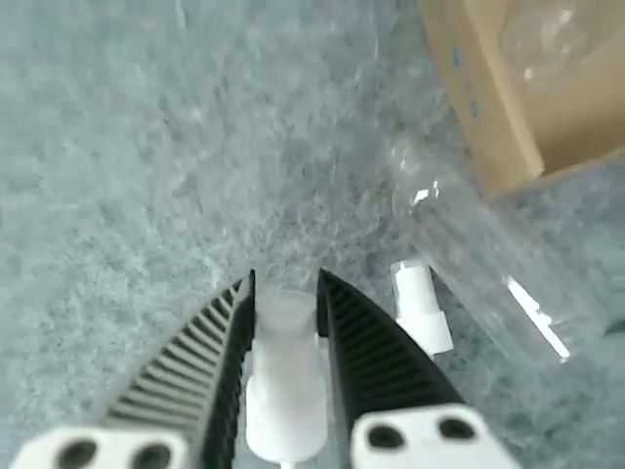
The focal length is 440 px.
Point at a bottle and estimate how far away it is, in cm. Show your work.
Location: (520, 290)
Edge pixels: (392, 144), (574, 353)
Span in the image = √((574 - 392)² + (353 - 144)²) = 277 px
Actual span ≈ 12.1 cm
Depth = focal length · actual span / span in the image = 440 · 12.1 / 277 = 19.2 cm
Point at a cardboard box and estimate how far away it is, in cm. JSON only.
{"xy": [559, 119], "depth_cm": 20.2}
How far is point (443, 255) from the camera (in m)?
0.20
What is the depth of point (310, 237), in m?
0.20
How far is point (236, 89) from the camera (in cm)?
21.2
